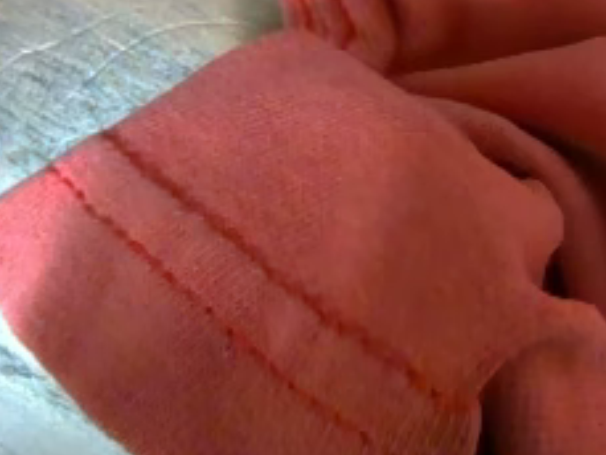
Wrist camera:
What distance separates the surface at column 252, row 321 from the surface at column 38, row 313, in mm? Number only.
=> 21
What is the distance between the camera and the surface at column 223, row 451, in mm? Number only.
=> 84
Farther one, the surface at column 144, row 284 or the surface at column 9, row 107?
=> surface at column 9, row 107
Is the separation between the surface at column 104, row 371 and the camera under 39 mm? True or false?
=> False
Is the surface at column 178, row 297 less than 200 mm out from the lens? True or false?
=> True
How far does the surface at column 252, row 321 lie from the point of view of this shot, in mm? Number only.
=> 83
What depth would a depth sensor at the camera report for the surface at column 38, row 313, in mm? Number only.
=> 89
